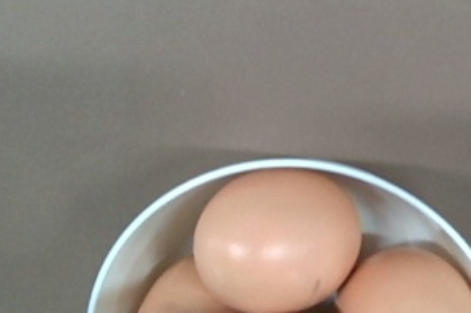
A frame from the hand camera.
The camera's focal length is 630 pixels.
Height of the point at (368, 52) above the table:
0 mm
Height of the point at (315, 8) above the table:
0 mm
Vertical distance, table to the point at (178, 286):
36 mm
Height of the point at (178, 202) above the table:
34 mm
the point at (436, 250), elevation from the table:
27 mm
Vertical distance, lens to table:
200 mm
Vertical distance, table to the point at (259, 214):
49 mm
